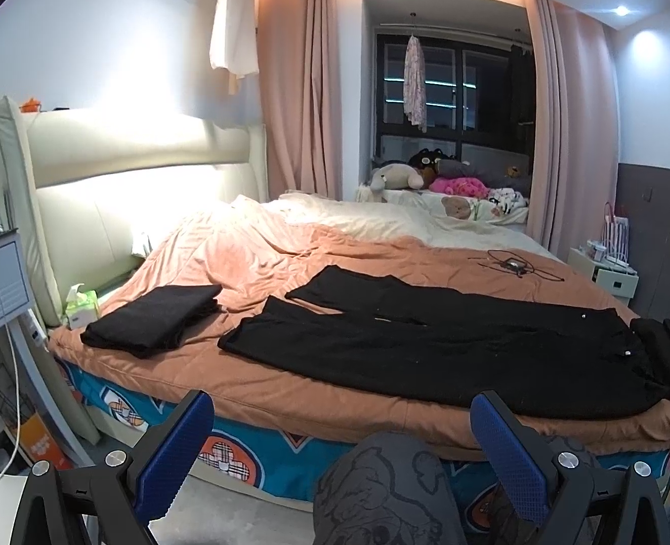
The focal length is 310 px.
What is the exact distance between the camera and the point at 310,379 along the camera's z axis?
17.73 inches

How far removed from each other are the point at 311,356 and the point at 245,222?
775 millimetres

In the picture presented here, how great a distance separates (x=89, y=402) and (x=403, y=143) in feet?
9.052

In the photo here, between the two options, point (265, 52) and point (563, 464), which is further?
point (265, 52)

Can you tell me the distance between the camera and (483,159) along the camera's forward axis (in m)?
2.382

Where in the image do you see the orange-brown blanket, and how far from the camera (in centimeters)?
[285,395], 41.7 centimeters

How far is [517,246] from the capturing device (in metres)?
1.332

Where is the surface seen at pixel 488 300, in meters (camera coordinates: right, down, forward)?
(0.419, 0.069, 0.770)

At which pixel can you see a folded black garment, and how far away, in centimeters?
(154, 318), 54.1 centimeters

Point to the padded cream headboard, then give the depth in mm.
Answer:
[133,162], 833 mm

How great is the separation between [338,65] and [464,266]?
106.8 cm

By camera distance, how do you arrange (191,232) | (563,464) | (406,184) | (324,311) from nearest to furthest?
1. (563,464)
2. (324,311)
3. (191,232)
4. (406,184)

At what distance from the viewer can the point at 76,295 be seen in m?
0.573

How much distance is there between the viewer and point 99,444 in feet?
1.968

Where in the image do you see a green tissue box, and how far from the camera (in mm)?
(81,306), 556 mm

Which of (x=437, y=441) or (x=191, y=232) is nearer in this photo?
(x=437, y=441)

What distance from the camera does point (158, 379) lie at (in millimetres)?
429

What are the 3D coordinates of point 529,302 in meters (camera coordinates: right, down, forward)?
(0.549, 0.073, 0.745)

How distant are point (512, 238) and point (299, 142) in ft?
3.983

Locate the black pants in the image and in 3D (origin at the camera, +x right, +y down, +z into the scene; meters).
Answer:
(437, 354), at (0.181, 0.142, 0.507)

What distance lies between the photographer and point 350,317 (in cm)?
65.6

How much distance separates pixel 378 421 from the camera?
37.9 centimetres

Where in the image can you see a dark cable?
(513, 265)
